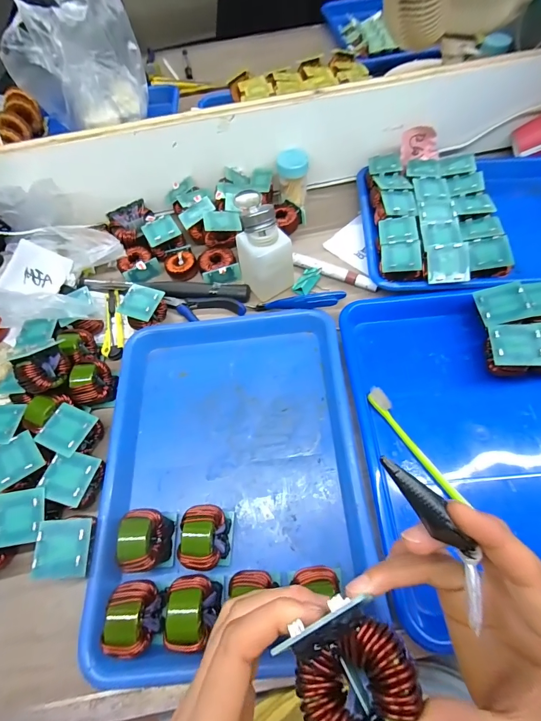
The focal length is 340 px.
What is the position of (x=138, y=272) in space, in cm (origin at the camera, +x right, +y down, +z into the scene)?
(-18.4, -12.3, 47.7)

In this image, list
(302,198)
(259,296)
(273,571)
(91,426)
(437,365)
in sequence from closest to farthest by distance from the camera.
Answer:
1. (273,571)
2. (91,426)
3. (437,365)
4. (259,296)
5. (302,198)

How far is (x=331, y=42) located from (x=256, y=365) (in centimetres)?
95.4

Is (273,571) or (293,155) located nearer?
(273,571)

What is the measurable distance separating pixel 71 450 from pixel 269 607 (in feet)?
0.88

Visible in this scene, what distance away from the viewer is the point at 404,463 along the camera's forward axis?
13.53 inches

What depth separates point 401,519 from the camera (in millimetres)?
317

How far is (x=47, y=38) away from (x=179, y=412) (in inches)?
24.37

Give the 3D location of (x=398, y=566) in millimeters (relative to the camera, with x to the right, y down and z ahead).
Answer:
(65, 104, 172)

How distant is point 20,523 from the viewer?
308 millimetres

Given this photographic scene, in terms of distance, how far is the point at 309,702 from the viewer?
13.6 cm

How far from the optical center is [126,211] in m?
0.51

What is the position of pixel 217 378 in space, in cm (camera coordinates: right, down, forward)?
(-6.3, 2.2, 40.5)

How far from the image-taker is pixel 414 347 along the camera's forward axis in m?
0.40

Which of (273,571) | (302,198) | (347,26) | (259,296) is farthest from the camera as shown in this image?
(347,26)

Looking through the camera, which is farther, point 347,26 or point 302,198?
point 347,26

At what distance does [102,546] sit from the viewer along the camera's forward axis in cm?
30.6

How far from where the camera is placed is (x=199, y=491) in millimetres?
344

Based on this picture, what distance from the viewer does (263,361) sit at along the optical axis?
40.4 cm

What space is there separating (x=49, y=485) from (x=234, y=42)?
108.0 centimetres

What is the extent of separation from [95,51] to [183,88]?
0.24m

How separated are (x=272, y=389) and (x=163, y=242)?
26.2cm

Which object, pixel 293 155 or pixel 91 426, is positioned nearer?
pixel 91 426
